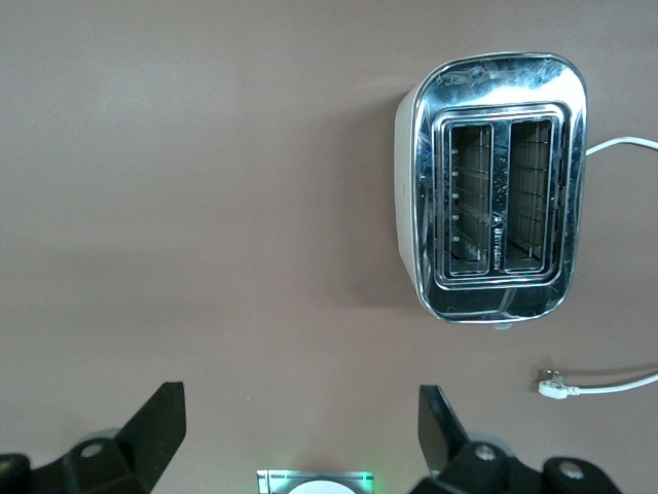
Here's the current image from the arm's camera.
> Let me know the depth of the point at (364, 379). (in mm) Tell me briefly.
That's 622 millimeters.
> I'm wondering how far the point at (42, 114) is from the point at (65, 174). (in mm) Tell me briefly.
I get 82 millimeters.
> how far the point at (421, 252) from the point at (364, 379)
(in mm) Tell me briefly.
I get 314 millimeters.
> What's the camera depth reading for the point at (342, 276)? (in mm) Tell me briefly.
Looks like 580 millimeters.
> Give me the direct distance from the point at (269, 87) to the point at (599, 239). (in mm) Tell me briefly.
About 497 millimeters, straight-line.
